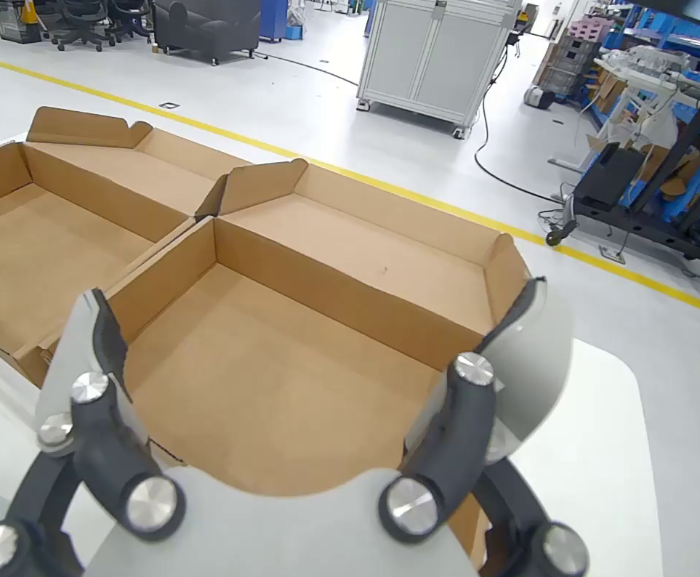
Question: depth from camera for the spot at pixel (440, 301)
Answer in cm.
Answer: 36.9 centimetres

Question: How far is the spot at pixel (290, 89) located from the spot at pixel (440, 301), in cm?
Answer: 304.7 centimetres

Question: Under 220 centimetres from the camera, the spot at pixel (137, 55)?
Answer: no

